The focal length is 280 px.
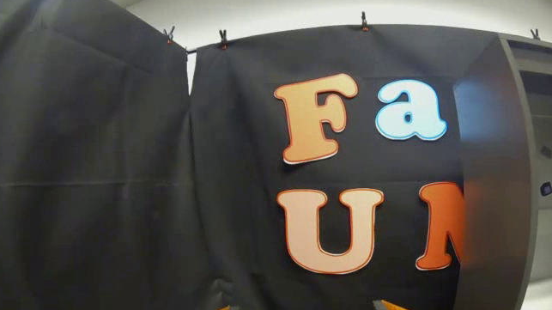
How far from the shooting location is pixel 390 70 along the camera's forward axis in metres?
0.871

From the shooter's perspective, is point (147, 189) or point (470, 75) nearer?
point (470, 75)

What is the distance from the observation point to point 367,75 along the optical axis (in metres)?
0.888

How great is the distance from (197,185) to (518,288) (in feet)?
3.247

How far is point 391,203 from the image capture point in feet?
2.564

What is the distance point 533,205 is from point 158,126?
3.233 ft

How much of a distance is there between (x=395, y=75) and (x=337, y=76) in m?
0.203

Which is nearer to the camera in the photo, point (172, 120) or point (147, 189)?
point (147, 189)

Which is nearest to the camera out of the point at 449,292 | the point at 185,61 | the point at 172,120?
the point at 449,292

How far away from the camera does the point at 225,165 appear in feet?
3.242

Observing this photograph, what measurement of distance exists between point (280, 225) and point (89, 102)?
732 millimetres

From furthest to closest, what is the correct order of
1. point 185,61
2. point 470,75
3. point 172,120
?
point 185,61 → point 172,120 → point 470,75

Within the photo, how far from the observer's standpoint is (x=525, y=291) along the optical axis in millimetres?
252

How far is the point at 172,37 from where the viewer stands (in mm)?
947

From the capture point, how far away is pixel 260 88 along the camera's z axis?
99.2 centimetres

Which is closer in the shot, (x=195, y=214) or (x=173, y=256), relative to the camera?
(x=173, y=256)

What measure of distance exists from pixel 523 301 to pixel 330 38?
107.6 centimetres

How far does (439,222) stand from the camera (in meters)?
0.701

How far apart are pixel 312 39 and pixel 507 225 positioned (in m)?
0.943

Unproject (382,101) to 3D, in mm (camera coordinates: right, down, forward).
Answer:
(349, -209, 854)

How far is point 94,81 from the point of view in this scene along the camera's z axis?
575 millimetres

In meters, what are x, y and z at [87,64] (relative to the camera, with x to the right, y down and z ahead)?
(-0.484, -0.274, 0.546)

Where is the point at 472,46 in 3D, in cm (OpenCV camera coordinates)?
(73.3, -51.0, 78.9)
